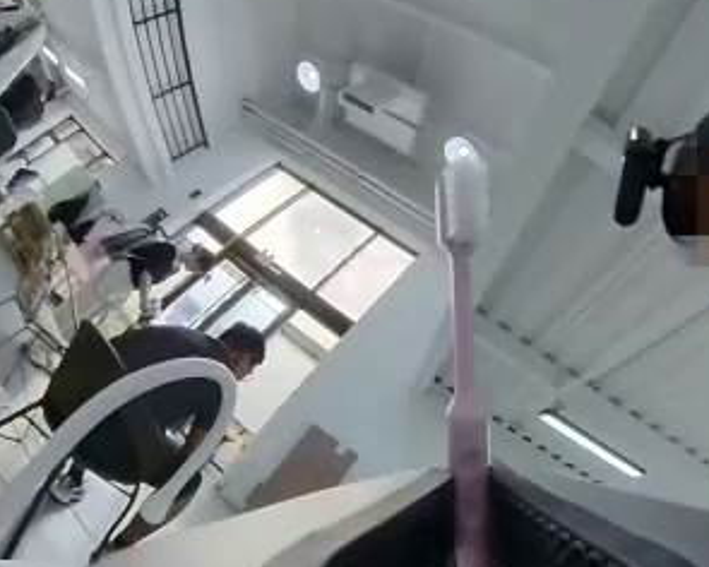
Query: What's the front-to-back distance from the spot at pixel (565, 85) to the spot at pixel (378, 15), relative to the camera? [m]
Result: 4.09 m
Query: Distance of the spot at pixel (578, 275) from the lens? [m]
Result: 2.03 m
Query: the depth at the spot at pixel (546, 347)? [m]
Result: 2.71 m
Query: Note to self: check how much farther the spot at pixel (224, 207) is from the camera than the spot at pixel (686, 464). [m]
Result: 3.97 m
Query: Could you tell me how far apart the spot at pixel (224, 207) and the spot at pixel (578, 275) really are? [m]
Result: 5.84 m
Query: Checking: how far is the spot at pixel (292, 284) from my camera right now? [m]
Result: 5.71 m
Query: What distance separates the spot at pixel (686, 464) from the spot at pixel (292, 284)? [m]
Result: 5.68 m
